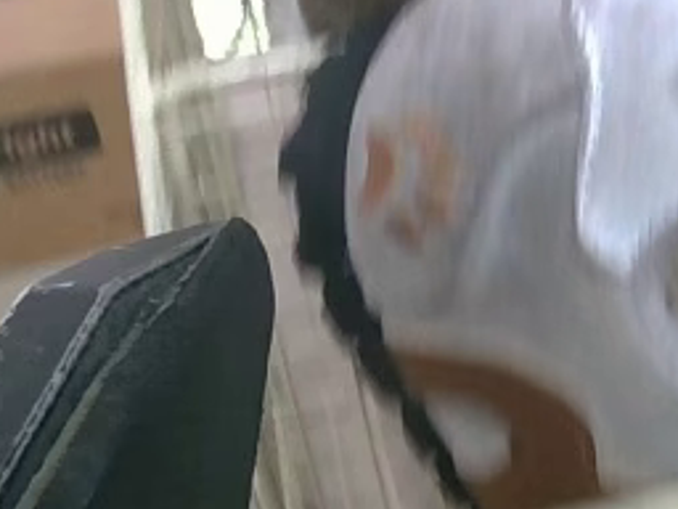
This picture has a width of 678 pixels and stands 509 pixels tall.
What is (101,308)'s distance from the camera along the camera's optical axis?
7.6cm

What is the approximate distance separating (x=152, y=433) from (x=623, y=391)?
71mm

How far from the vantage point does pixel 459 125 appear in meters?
0.14

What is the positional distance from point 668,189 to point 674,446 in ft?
0.12

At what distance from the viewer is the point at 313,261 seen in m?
0.18

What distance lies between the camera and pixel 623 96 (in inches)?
4.53

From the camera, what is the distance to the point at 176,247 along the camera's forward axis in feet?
0.29

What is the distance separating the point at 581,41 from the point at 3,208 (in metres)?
0.36

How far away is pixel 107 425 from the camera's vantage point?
68 millimetres

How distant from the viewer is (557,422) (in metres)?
0.14

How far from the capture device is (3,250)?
458 mm

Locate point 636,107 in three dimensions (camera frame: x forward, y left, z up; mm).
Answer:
(114, -34, 17)

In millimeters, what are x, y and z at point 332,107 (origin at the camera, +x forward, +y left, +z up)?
(166, 1, 23)

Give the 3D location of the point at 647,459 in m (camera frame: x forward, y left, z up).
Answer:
(0.130, -0.039, -0.026)

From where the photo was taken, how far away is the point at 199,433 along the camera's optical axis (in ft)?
0.26
